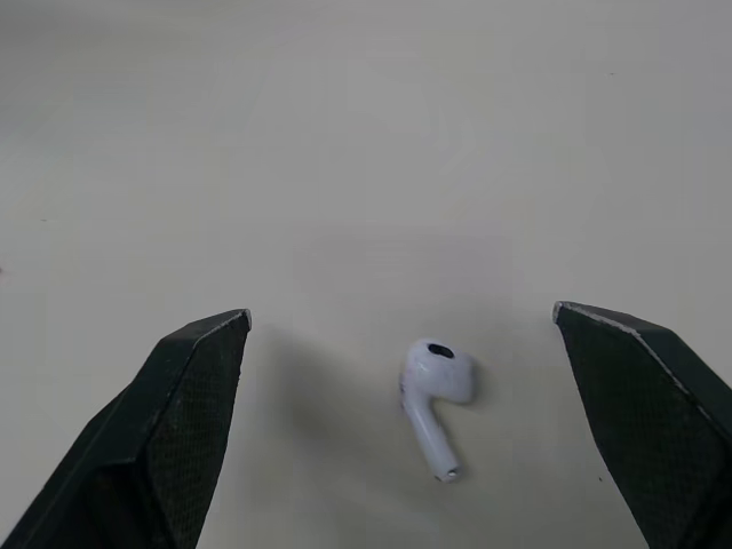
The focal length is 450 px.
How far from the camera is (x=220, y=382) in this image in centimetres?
8.2

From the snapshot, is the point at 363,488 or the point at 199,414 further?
the point at 363,488

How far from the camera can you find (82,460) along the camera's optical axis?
0.183 ft

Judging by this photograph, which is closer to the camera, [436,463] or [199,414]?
[199,414]

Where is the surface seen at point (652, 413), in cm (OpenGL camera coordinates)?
(4.4, -2.1, -6.8)

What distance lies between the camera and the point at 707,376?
0.210 ft

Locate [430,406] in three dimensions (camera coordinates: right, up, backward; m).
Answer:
(0.014, -0.031, -0.103)

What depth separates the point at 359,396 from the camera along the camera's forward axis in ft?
0.35

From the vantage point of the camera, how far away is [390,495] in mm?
96

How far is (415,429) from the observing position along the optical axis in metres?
0.10

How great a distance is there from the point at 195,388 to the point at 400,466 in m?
0.05

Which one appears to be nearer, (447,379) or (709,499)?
(709,499)

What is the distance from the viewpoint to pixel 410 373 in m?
0.10

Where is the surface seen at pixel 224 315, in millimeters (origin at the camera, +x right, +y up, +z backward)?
(-30, -8, -93)

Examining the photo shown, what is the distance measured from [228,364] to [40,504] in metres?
0.04

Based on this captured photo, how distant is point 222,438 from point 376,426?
0.04 metres

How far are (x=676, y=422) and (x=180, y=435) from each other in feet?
0.24

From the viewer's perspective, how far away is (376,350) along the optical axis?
0.359 feet

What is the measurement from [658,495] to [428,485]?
4.5cm

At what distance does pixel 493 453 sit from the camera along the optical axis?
9.8 centimetres
